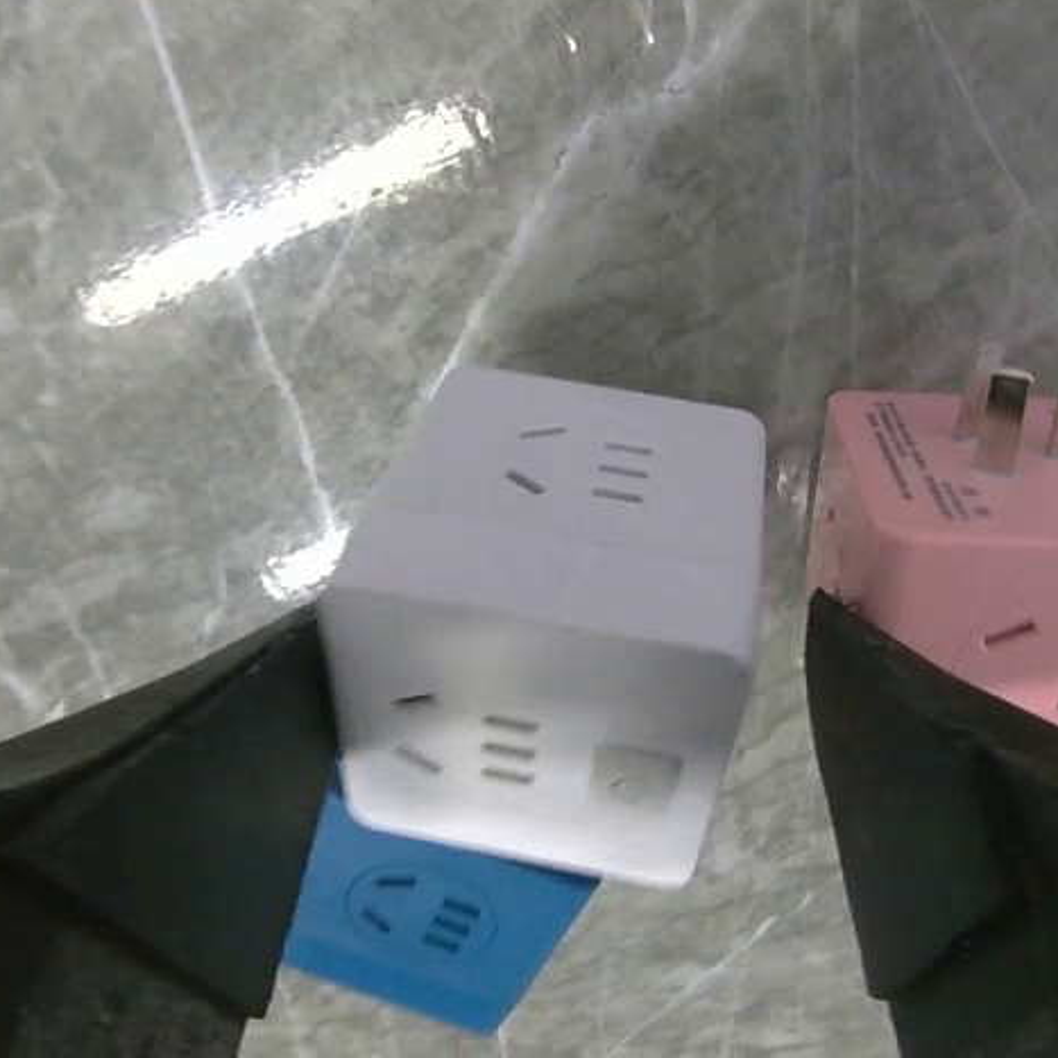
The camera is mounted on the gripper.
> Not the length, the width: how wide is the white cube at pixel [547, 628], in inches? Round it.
about 2 in
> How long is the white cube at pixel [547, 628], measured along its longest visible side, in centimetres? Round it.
about 8 cm
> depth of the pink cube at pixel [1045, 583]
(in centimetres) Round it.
about 13 cm
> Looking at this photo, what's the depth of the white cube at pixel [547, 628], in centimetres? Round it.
about 12 cm
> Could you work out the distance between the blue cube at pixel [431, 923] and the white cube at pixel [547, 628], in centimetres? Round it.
about 10 cm
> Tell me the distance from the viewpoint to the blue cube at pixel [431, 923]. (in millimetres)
about 180 mm
